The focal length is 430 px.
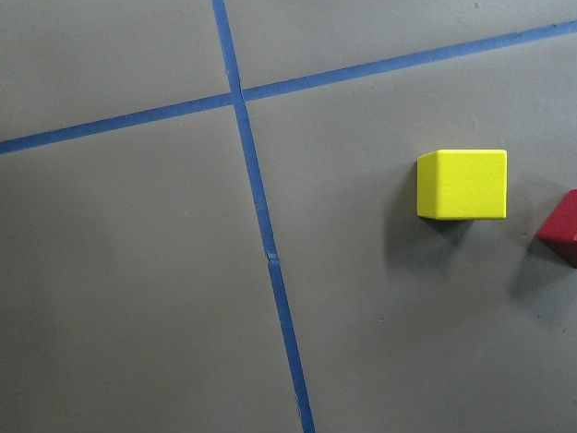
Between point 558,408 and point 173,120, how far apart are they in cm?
39.8

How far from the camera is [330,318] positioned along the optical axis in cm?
35.3

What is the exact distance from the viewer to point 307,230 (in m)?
0.352

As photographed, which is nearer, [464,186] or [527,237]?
[464,186]

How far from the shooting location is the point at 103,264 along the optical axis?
0.351m

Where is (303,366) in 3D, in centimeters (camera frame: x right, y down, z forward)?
(1.2, 12.4, 35.3)

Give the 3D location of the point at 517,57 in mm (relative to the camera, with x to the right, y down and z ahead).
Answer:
(187, -130, 351)

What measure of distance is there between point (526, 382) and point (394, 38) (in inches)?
11.96

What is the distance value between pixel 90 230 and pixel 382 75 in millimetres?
270

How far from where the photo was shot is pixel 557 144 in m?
0.352

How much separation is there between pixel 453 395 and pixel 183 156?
29.7 cm

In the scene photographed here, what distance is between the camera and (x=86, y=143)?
35.0 centimetres

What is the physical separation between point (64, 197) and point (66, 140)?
1.81 inches

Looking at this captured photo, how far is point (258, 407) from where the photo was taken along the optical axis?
1.159 feet

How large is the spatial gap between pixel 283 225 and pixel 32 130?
8.62 inches

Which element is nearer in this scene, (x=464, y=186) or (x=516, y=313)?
(x=464, y=186)

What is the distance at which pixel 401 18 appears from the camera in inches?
13.77

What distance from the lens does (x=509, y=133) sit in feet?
1.153

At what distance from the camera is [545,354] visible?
1.159 ft

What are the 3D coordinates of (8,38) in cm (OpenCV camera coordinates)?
(-22.8, -14.5, 34.8)

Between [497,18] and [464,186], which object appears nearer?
[464,186]
